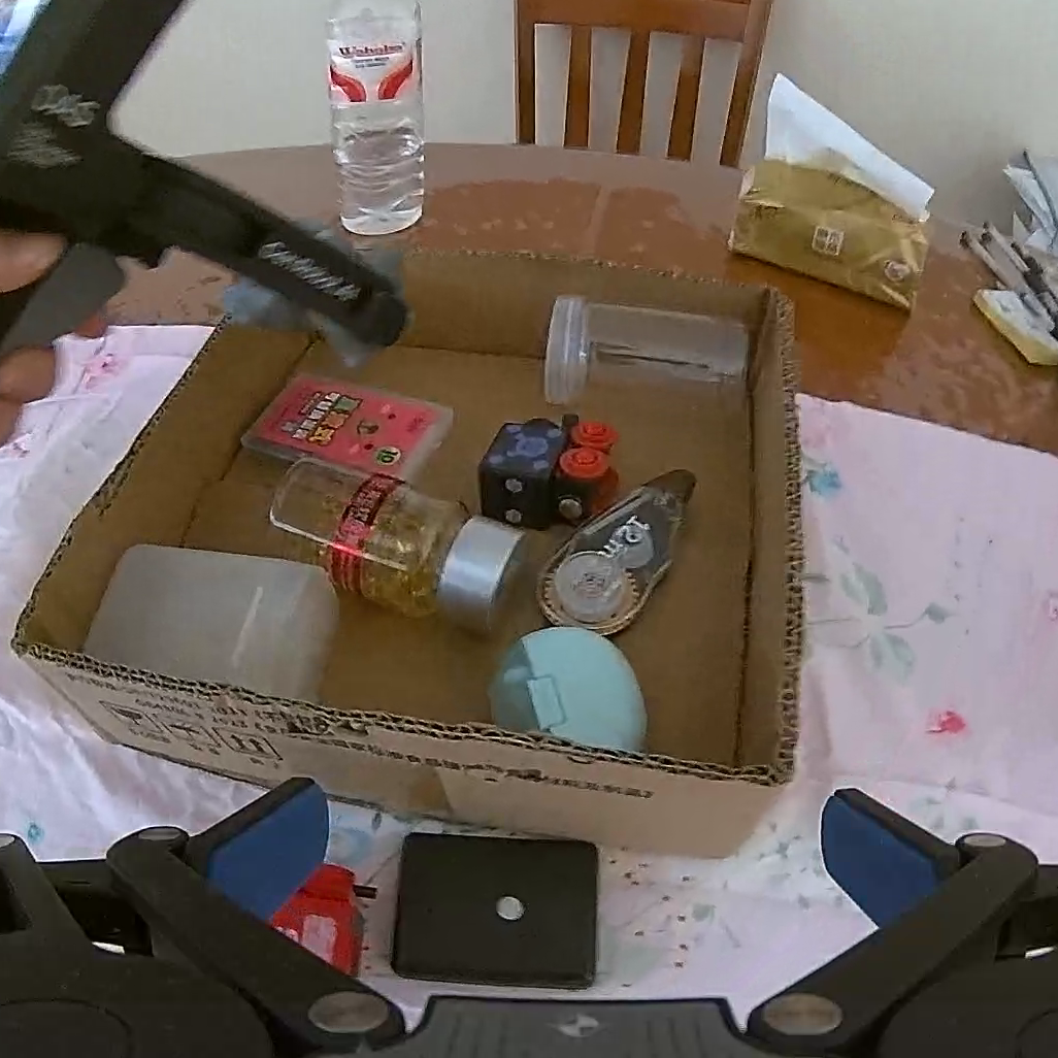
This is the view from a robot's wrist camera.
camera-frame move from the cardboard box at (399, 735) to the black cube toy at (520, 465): 2.5 cm to the right, 8.9 cm up and 9.7 cm forward
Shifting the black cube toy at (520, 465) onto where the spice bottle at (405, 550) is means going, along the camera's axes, 3.6 cm to the left, 3.6 cm down and 3.7 cm back.
